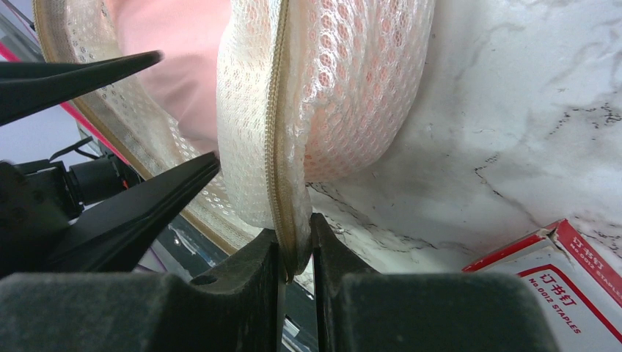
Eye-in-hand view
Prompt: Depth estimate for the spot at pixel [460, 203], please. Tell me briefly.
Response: About 12.2 cm.

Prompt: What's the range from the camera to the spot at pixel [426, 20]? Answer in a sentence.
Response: The depth is 10.3 cm.

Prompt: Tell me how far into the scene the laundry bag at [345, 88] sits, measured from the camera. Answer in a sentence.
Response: The camera is 9.3 cm from the laundry bag at [345, 88].

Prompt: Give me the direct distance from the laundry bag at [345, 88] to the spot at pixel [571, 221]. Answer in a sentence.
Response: They're about 8.2 cm apart.

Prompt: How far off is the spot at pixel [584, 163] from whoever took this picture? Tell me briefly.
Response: Approximately 9.1 cm.

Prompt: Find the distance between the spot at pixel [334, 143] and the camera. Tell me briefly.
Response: Somewhere near 10.6 cm.

